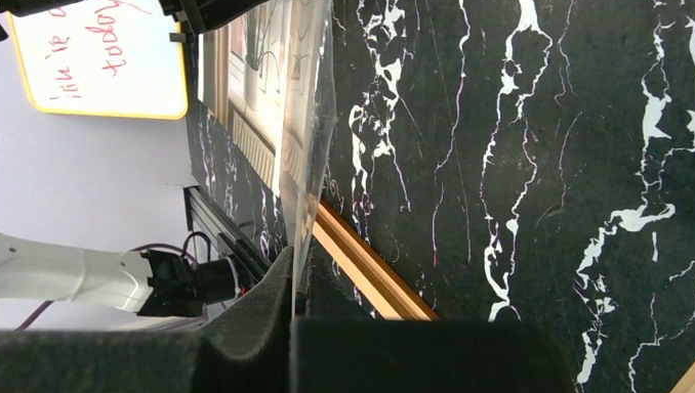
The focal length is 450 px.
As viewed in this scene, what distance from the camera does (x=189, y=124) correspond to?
31.32 inches

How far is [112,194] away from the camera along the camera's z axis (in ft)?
2.694

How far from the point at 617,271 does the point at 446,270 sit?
0.335 feet

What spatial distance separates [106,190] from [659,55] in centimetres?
86.4

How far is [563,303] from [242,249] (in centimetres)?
50.1

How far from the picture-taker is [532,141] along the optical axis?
0.686 feet

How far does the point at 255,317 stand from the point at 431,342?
0.185 feet

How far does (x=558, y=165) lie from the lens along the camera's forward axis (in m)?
0.200

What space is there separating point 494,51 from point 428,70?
46 millimetres

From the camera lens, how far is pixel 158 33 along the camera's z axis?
0.654 meters

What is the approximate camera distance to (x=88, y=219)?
0.813m

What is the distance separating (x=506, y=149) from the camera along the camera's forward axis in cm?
22.2

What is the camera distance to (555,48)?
19.3 cm

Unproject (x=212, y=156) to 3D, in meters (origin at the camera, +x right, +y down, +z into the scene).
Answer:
(-0.213, -0.064, 0.690)

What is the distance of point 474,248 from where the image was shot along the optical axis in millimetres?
251

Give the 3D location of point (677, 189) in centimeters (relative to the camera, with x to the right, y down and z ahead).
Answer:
(11.7, -0.2, 16.3)

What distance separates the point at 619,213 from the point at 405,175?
0.133 meters

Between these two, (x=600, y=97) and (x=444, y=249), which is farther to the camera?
(x=444, y=249)

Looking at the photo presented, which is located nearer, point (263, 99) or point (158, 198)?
point (263, 99)

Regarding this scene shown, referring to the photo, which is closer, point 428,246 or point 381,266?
point 428,246

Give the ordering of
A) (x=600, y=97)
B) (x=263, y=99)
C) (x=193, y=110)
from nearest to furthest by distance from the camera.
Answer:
(x=600, y=97)
(x=263, y=99)
(x=193, y=110)

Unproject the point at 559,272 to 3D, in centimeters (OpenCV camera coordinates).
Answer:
(9.7, 3.5, 20.8)

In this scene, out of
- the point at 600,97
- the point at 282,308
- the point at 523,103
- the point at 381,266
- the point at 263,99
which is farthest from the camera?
the point at 263,99
